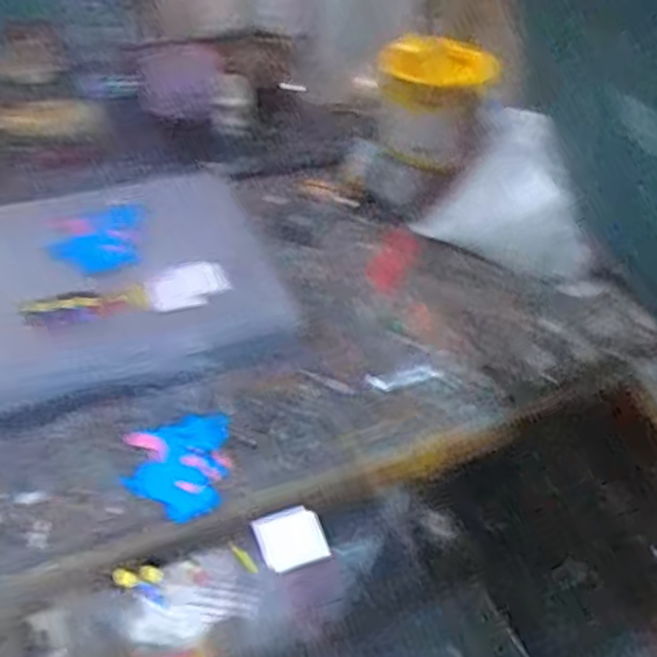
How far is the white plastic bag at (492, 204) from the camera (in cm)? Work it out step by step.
Opposite edges: (410, 225), (581, 224)
Physical span ≈ 16.5 cm
Apparent span = sqrt((581 - 410)^2 + (225 - 224)^2) = 171 px
Focal length ≈ 780 px
Depth = focal length * physical span / apparent span = 780 * 16.5 / 171 = 75.3 cm
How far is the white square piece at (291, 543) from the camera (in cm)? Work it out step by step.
Opposite edges: (260, 550), (323, 528)
Physical span ≈ 4.7 cm
Apparent span = sqrt((323 - 260)^2 + (550 - 528)^2) = 67 px
Depth = focal length * physical span / apparent span = 780 * 4.7 / 67 = 54.7 cm
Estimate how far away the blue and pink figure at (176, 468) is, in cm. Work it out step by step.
Opposite edges: (121, 478), (224, 477)
Physical span ≈ 7.6 cm
Apparent span = sqrt((224 - 121)^2 + (478 - 477)^2) = 103 px
Depth = focal length * physical span / apparent span = 780 * 7.6 / 103 = 57.6 cm
